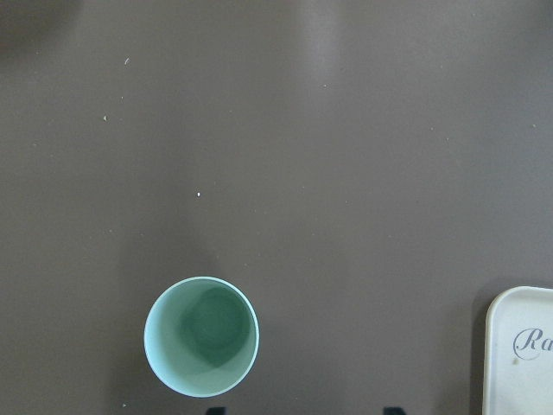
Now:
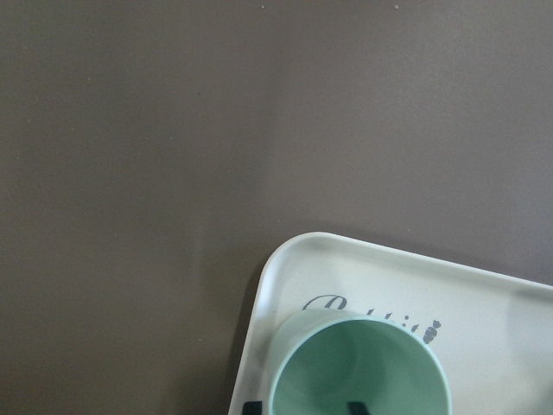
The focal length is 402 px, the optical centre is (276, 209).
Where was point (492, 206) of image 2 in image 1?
out of view
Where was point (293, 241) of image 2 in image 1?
[502, 296]
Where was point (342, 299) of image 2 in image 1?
[539, 331]
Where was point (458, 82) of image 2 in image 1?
out of view
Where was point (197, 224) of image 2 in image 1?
[432, 289]
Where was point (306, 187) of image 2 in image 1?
[500, 255]
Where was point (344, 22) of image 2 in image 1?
[504, 140]
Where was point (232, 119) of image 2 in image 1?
[443, 215]
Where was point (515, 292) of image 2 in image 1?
out of view
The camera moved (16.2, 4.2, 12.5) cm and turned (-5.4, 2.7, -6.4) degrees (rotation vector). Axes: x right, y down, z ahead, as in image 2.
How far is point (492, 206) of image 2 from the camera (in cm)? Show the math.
In image 1: out of view, so can't triangulate
Depth ~ 25.9 cm
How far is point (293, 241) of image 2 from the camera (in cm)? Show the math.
In image 1: (502, 296)
Lens distortion: small
Without the rotation = (502, 296) rotated by (5.4, -2.7, 6.4) degrees = (465, 278)
Disparity in x = 465 - 293 = 172 px
Pixels from centre = 465 - 276 = 189 px
Depth = (focal length * move right - pixels from centre * move ahead) / disparity = (402 * 16.2 - 189 * 12.5) / 172 = (6512.4 - 2362.5) / 172 = 4149.9 / 172 = 24.1 cm
